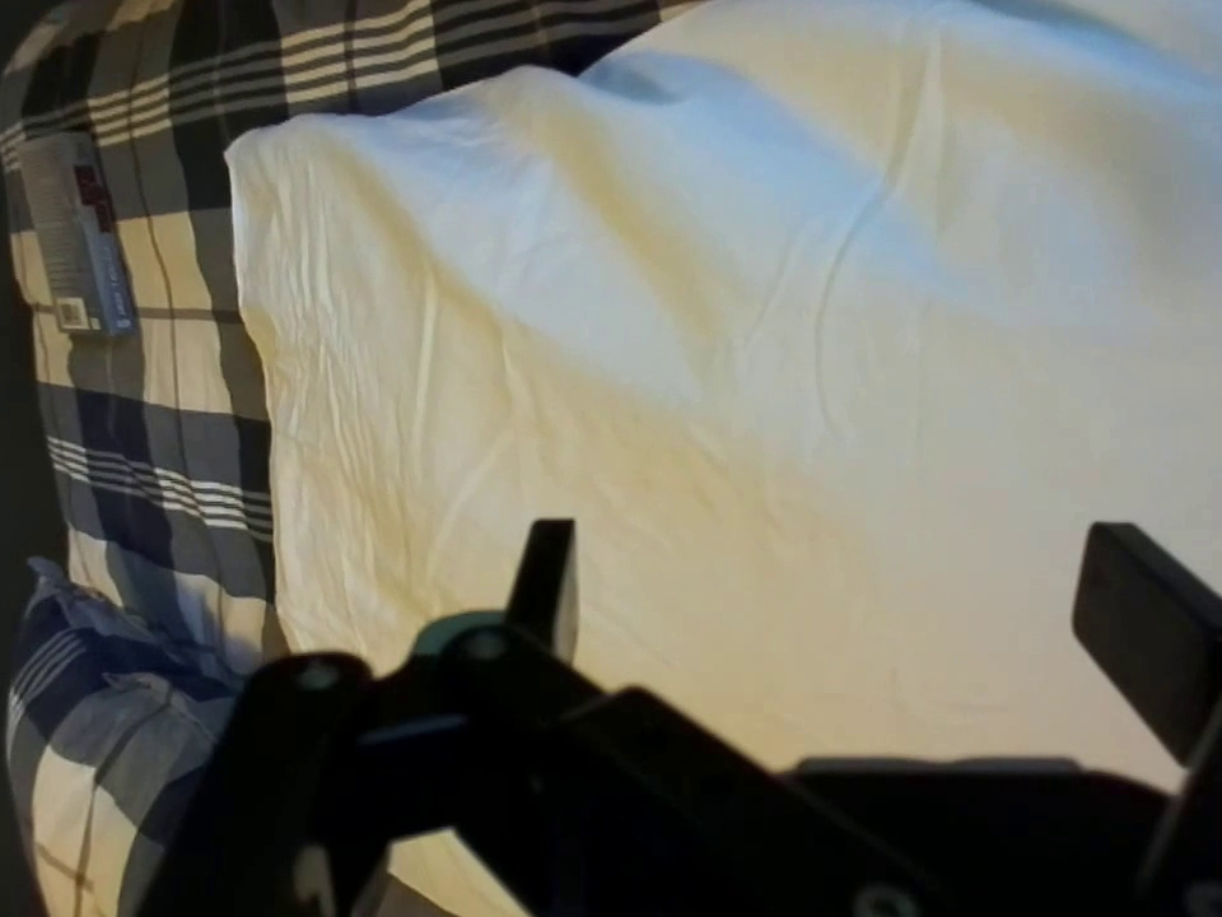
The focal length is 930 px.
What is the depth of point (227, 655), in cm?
85.4
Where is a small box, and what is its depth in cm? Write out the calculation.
Position in the image: (77, 236)
Endpoints: (52, 134), (96, 333)
Apparent span = sqrt((96 - 52)^2 + (333 - 134)^2) = 204 px
True span ≈ 17.8 cm
Depth = focal length * true span / apparent span = 930 * 17.8 / 204 = 81.1 cm
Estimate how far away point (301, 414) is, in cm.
54.6
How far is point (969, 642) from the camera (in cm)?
26.5
